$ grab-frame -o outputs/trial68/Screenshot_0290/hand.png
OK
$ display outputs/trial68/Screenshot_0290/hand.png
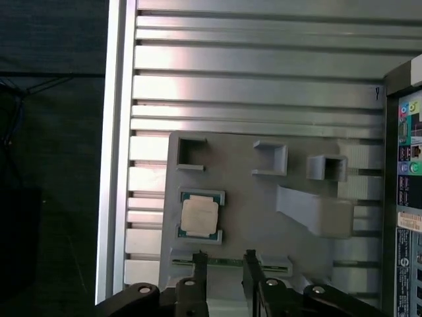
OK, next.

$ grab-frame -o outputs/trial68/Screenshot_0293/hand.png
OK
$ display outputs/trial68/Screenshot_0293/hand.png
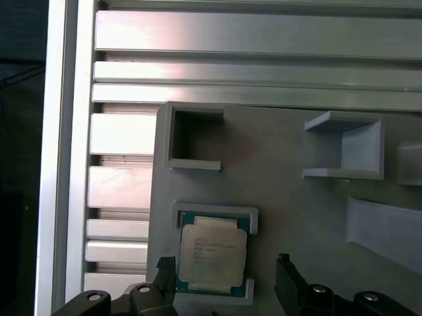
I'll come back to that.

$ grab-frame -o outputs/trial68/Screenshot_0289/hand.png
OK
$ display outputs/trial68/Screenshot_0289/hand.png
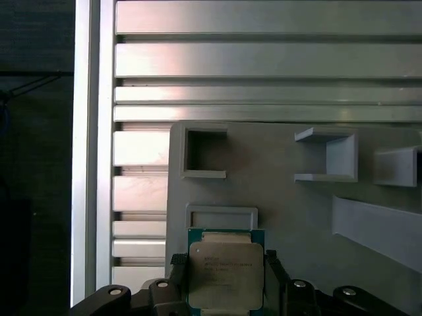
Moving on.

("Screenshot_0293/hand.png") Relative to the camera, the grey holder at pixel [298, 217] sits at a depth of nineteen centimetres.
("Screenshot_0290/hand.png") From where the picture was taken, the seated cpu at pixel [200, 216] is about thirty-one centimetres away.
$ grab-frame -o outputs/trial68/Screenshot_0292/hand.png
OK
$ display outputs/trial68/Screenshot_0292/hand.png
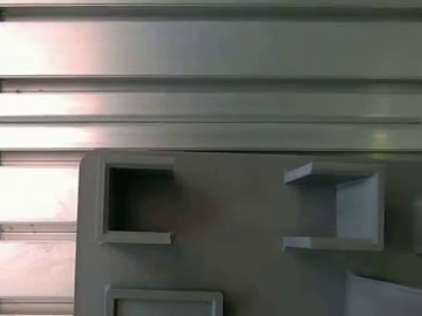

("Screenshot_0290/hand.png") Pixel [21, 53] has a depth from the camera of one hundred twenty-three centimetres.
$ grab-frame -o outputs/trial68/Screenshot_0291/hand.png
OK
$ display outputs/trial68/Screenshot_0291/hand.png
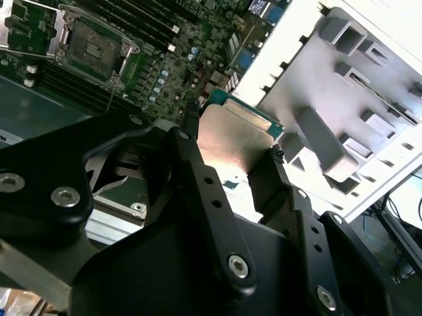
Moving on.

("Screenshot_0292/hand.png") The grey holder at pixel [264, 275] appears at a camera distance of twenty-four centimetres.
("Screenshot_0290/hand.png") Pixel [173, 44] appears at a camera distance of thirty-five centimetres.
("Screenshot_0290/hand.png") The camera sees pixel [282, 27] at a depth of thirty-four centimetres.
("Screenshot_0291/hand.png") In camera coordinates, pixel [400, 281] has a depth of two hundred one centimetres.
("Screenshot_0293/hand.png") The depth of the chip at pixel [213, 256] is seventeen centimetres.
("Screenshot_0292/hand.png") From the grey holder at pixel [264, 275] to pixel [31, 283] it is twelve centimetres.
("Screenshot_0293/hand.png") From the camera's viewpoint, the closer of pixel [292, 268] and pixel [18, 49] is pixel [292, 268].
